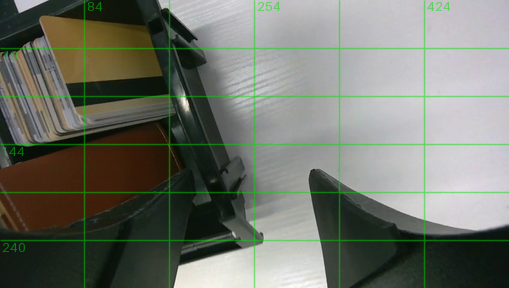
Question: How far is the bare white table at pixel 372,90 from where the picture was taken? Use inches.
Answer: About 7.8 in

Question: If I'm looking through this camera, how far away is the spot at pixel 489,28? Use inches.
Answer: About 7.3 in

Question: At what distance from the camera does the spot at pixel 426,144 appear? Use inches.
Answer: About 7.7 in

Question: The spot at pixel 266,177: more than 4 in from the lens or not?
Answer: Yes

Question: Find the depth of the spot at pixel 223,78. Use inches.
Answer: About 8.2 in

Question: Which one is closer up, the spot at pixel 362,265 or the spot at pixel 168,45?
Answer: The spot at pixel 362,265

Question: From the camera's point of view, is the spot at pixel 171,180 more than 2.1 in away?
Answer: Yes

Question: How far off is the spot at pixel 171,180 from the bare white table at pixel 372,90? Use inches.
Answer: About 6.3 in

